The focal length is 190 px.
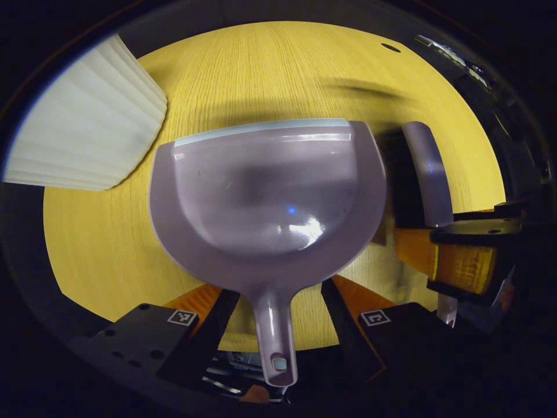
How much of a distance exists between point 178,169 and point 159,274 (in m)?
0.122

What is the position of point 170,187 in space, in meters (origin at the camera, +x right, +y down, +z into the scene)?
(-0.087, -0.021, 0.132)

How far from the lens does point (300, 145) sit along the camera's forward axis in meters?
0.135

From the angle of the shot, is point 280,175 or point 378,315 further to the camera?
point 280,175

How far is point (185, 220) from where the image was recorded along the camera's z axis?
13.4 centimetres

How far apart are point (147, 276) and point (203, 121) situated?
193 mm

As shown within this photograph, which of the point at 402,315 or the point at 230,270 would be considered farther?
the point at 230,270

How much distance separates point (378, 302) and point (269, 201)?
10.9 centimetres

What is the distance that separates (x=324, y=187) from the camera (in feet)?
0.453

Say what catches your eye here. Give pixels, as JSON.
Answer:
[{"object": "white ribbed bin", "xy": [87, 124]}]

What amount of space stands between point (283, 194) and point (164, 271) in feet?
0.476

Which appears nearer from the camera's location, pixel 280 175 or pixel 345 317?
pixel 345 317

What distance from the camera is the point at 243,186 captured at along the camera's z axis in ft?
0.458

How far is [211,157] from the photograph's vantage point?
0.136 metres

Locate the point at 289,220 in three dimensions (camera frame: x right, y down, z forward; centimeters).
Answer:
(0.8, 1.0, 13.7)

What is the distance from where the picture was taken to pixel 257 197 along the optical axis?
0.140 m

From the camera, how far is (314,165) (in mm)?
137

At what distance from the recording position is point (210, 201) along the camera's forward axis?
13.9 cm
